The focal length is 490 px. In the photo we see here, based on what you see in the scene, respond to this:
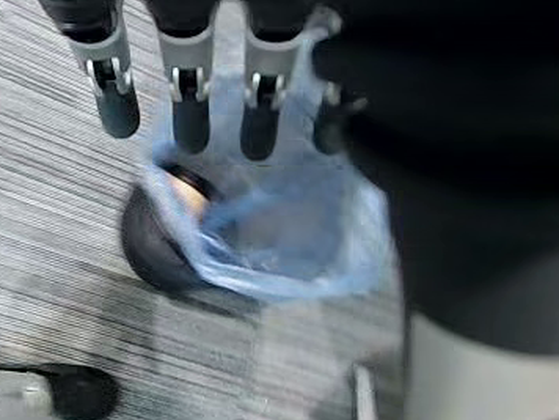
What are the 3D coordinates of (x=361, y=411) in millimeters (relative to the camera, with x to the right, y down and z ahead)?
(116, 284, 692)

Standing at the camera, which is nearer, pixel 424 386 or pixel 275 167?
pixel 424 386

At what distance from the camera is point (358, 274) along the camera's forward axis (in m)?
0.412

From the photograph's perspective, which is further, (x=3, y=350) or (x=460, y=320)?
(x=3, y=350)

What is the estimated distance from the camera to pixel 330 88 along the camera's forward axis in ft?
0.390

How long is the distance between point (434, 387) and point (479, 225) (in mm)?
28

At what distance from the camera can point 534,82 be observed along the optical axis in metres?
0.051

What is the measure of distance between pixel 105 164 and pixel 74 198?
0.062 meters

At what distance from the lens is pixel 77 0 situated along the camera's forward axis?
9.2 cm

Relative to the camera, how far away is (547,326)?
6.0 centimetres

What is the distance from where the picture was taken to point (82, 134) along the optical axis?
0.638 m

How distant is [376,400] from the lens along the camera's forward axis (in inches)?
29.53

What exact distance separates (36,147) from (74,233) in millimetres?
119

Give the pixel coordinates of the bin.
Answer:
[269,225]

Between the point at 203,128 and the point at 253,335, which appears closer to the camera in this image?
the point at 203,128

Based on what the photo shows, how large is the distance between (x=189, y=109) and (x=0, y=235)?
493mm

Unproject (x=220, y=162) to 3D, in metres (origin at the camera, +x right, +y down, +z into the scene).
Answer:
(-0.077, -0.061, 0.635)

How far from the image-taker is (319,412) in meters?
0.705
